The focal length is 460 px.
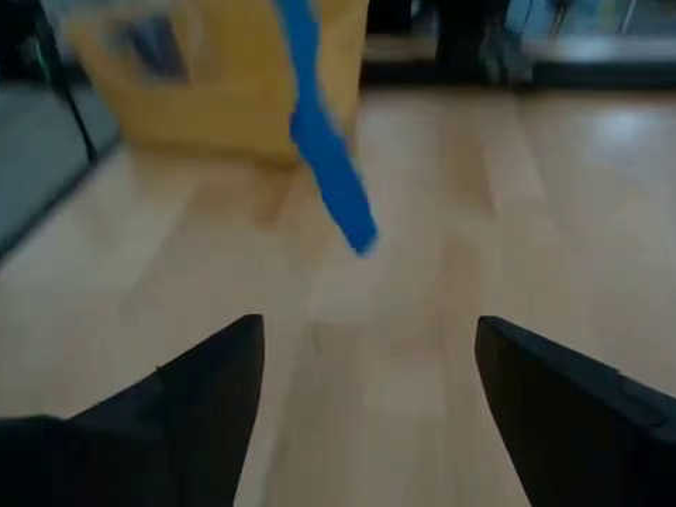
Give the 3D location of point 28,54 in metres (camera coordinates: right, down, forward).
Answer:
(-0.430, -0.277, 0.618)

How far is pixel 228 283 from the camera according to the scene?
12.58 inches

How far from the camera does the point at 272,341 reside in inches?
11.06

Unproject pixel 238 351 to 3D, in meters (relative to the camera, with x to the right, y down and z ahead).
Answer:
(-0.018, 0.018, 0.083)

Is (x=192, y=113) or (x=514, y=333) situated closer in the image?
(x=514, y=333)

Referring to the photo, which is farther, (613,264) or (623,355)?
(613,264)

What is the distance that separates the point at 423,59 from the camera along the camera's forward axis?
58.4cm

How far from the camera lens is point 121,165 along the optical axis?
1.474 feet

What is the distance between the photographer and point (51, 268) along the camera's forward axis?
0.340m

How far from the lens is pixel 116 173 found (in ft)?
1.439

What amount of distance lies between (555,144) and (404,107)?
6.47 inches

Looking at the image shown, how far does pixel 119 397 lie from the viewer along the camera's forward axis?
0.064m

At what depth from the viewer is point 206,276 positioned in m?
0.325

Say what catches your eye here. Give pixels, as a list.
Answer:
- blue strip (326, 130)

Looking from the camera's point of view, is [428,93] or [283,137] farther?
[428,93]

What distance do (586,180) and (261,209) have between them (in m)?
0.281

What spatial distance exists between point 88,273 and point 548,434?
33.9 cm

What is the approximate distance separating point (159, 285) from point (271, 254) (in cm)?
8.2
